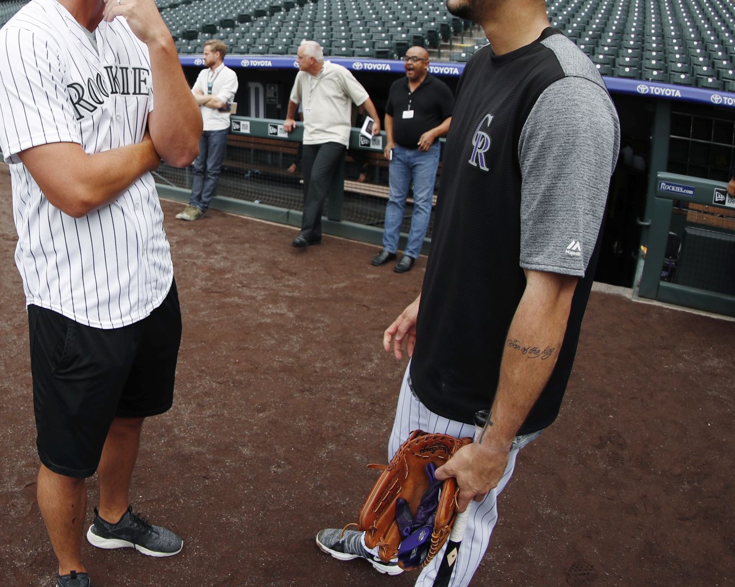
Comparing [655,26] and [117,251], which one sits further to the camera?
[655,26]

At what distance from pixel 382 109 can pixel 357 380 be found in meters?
8.91

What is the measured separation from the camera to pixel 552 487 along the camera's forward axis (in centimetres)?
292

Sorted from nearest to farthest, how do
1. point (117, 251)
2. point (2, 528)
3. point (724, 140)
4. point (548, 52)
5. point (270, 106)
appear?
1. point (548, 52)
2. point (117, 251)
3. point (2, 528)
4. point (724, 140)
5. point (270, 106)

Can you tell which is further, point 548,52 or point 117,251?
point 117,251

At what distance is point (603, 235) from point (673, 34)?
5.17 meters

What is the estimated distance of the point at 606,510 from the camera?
2.81 meters

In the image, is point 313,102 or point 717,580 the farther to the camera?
point 313,102

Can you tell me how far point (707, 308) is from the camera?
5.09m

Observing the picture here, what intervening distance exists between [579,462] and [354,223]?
11.8 feet

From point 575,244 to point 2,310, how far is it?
3988 millimetres

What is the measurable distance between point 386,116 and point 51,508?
4.32 metres

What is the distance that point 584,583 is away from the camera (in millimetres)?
2410

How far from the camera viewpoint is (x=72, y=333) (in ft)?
5.71

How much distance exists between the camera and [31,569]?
2223 mm

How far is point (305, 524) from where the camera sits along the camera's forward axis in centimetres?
257

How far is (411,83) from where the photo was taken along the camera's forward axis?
5.41m

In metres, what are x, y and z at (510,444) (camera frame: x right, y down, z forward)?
(0.29, 0.31, 1.48)

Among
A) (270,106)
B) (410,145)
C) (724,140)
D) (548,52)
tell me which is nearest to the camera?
(548,52)

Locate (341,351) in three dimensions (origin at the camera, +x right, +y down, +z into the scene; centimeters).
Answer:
(-15, 33, 404)

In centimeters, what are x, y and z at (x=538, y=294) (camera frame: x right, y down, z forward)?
(33, 0, 137)

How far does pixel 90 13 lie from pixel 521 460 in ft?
7.85

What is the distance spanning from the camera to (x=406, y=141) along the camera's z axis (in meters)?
5.46
